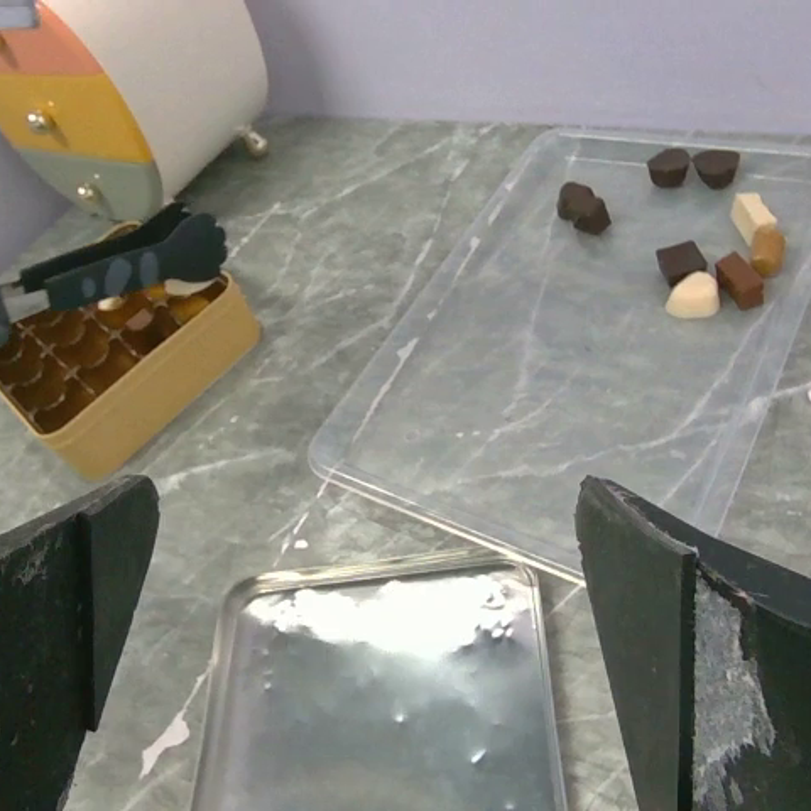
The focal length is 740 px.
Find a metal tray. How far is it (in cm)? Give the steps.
Location: (382, 702)
Opposite edges: (212, 680), (549, 680)
Apparent span = 549 - 212 = 337 px
Physical span: about 18.7 cm
Distance = focal length * physical span / apparent span = 740 * 18.7 / 337 = 41.1 cm
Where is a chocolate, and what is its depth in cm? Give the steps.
Location: (740, 279)
Opposite edges: (720, 259), (760, 304)
Apparent span = sqrt((760 - 720)^2 + (304 - 259)^2) = 60 px
Physical span: about 3.9 cm
Distance = focal length * physical span / apparent span = 740 * 3.9 / 60 = 48.1 cm
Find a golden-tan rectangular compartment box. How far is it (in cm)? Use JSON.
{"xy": [98, 381], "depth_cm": 53.9}
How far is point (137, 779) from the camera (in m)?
0.389
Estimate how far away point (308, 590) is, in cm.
43.2
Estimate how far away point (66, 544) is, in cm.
10.9
